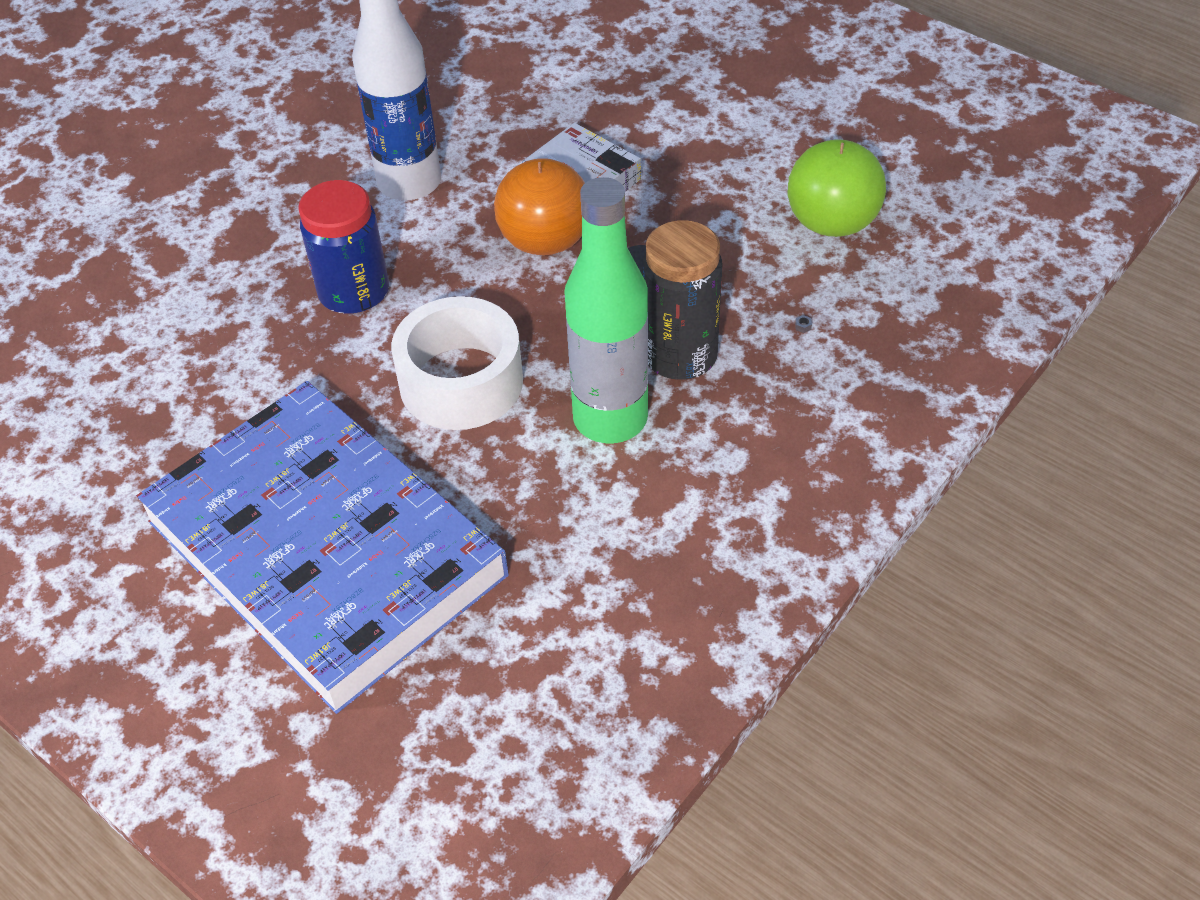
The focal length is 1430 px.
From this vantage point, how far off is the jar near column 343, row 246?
Roughly 115.1 cm.

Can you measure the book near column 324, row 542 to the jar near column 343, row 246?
Roughly 26.1 cm.

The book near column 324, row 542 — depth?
Roughly 102.8 cm.

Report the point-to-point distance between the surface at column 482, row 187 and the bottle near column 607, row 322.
Roughly 35.4 cm.

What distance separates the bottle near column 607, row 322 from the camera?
Roughly 101.4 cm.

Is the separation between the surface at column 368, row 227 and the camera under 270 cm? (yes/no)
Yes.

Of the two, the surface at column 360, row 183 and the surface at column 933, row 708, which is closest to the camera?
The surface at column 360, row 183.

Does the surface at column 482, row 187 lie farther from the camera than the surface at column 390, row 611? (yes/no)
Yes.

